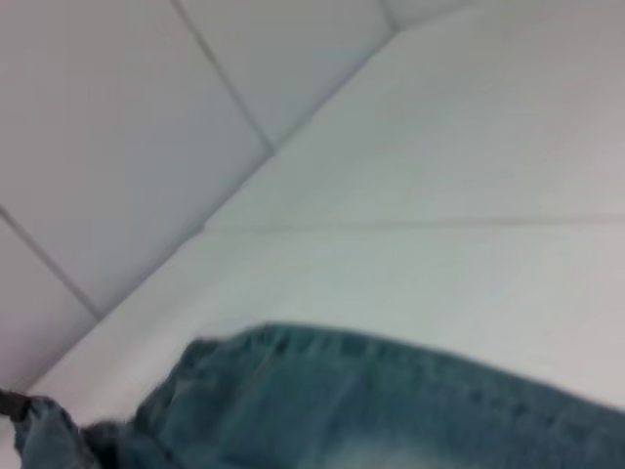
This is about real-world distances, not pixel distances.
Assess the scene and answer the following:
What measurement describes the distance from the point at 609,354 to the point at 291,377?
8.81 inches

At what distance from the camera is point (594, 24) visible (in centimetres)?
70.5

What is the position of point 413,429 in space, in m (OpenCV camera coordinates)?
(0.057, 0.117, 0.358)

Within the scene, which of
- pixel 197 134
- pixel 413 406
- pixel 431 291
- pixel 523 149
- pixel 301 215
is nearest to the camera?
pixel 413 406

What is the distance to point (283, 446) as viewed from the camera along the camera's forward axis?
403 mm

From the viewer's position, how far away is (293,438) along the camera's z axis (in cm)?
40.5

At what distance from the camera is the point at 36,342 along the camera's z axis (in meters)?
0.814

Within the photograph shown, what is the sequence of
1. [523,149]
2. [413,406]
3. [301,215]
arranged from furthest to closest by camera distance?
1. [301,215]
2. [523,149]
3. [413,406]

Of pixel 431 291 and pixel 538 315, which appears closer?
pixel 538 315

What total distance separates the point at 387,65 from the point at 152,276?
0.545 metres

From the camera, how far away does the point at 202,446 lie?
429 millimetres

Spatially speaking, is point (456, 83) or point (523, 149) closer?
point (523, 149)

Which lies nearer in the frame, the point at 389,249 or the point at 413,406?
the point at 413,406

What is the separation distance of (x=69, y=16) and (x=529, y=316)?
2.323 feet

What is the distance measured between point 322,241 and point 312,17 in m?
0.549

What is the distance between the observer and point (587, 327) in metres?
0.354

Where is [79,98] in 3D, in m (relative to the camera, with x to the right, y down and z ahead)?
(-0.322, -0.186, 0.805)

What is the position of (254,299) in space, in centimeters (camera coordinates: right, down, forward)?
(-6.9, 6.8, 63.2)

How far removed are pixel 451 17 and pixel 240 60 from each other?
39.7cm

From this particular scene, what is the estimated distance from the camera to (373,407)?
38.8 cm

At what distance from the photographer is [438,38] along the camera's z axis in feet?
3.307

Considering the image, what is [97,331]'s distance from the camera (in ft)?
2.722

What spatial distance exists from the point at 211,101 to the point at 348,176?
0.968 feet
